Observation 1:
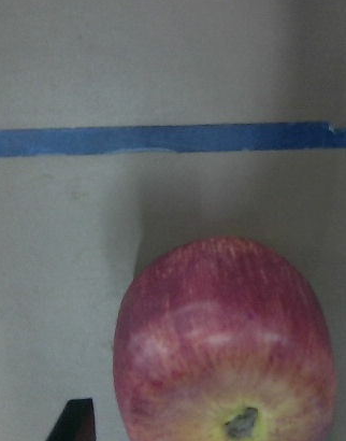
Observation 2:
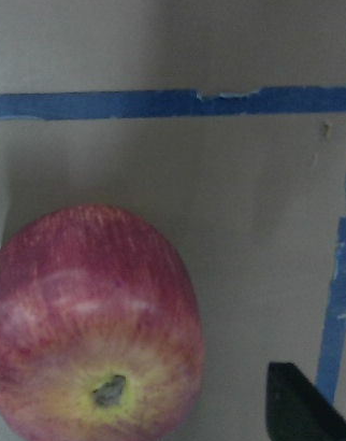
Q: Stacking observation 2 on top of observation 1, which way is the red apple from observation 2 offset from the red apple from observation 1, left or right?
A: Left.
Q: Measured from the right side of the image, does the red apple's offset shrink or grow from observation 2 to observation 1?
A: Shrink.
